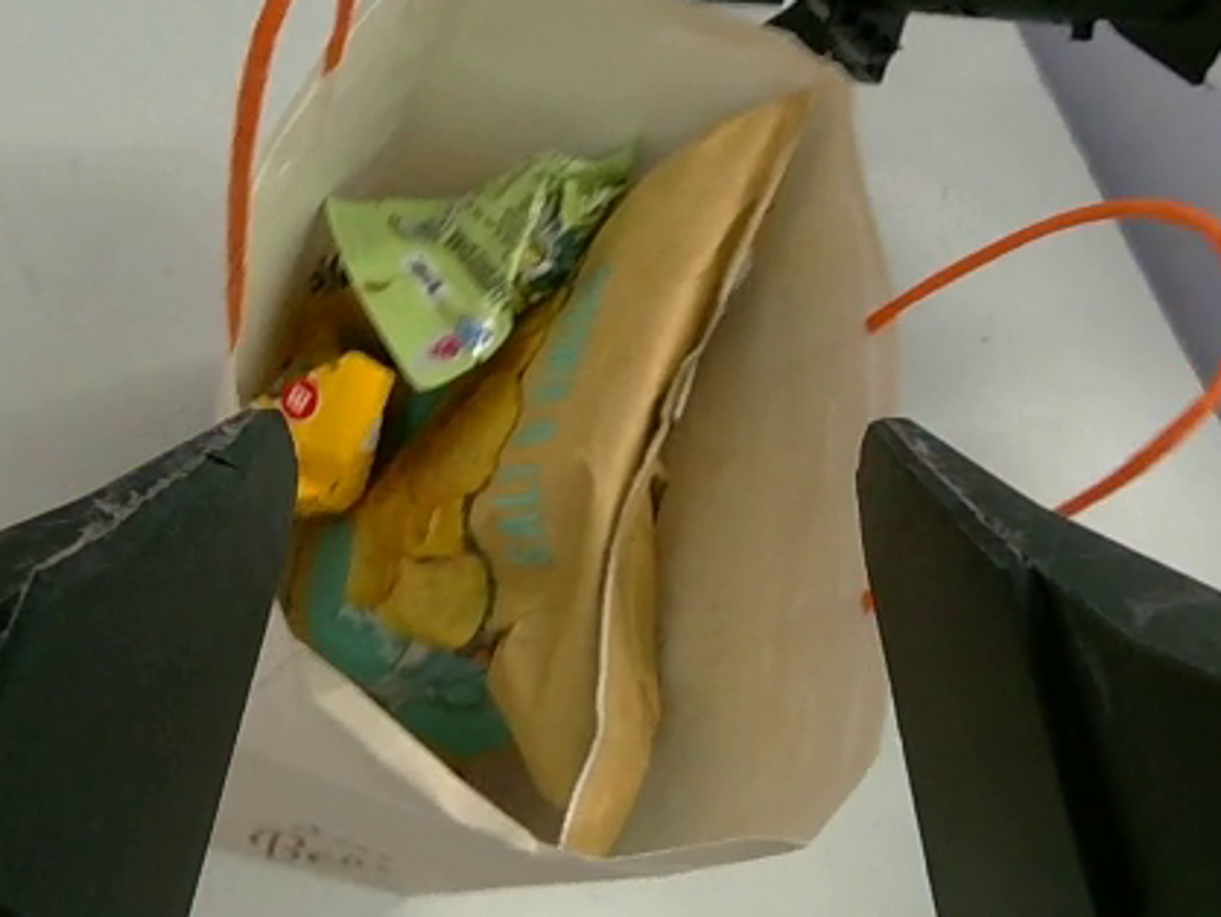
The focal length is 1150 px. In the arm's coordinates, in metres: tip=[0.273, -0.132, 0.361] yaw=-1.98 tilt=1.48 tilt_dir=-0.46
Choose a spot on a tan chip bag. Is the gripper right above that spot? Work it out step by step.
Tan chip bag: pixel (506, 527)
Where the gripper would land: (154, 829)
Offset right in the picture: about 0.038 m
Offset up in the picture: about 0.038 m
Picture right, in the arm's axes = (cos(yaw), sin(yaw)) = (cos(-1.98), sin(-1.98)) = (-0.398, -0.917)
Picture up, in the arm's axes = (-sin(yaw), cos(yaw)) = (0.917, -0.398)
Move = offset right * picture right + offset up * picture up = 0.038 * (-0.398, -0.917) + 0.038 * (0.917, -0.398) = (0.020, -0.050) m
New position = tip + move = (0.273, -0.132) + (0.020, -0.050) = (0.293, -0.182) m
Length of the move = sqrt(0.020^2 + (-0.050)^2) = 0.054 m
Lined up (within 0.02 m)? 0.054 >= 0.02, so no
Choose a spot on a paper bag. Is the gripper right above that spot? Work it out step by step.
Paper bag: pixel (500, 51)
Where the gripper would land: (154, 829)
Offset right in the picture: about 0.022 m
Offset up in the picture: about 0.176 m
Picture right, in the arm's axes = (cos(yaw), sin(yaw)) = (cos(-1.98), sin(-1.98)) = (-0.398, -0.917)
Picture up, in the arm's axes = (-sin(yaw), cos(yaw)) = (0.917, -0.398)
Move = offset right * picture right + offset up * picture up = 0.022 * (-0.398, -0.917) + 0.176 * (0.917, -0.398) = (0.153, -0.090) m
New position = tip + move = (0.273, -0.132) + (0.153, -0.090) = (0.426, -0.222) m
Length of the move = sqrt(0.153^2 + (-0.090)^2) = 0.178 m
Lined up (within 0.02 m)? 0.178 >= 0.02, so no
